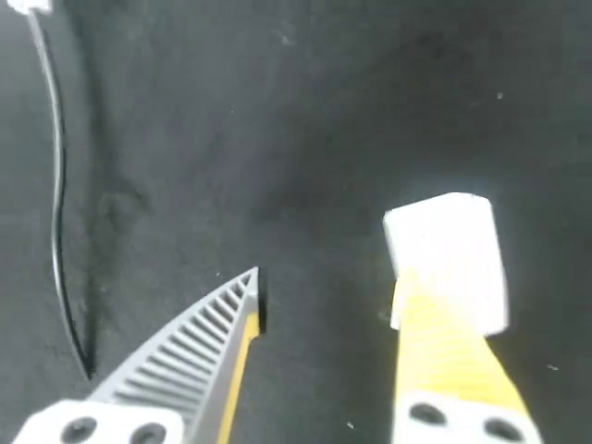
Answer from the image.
Where along the depth axis is pixel (289, 291), counting from the camera, in cm? Answer: 16.2 centimeters
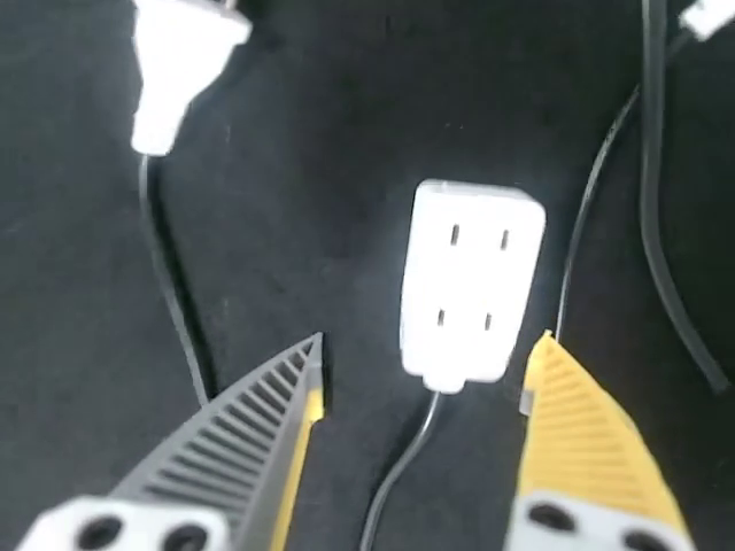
Where along the depth axis is the loose plug at (172, 69), counting from the camera, in cm? Answer: 11.8 centimeters
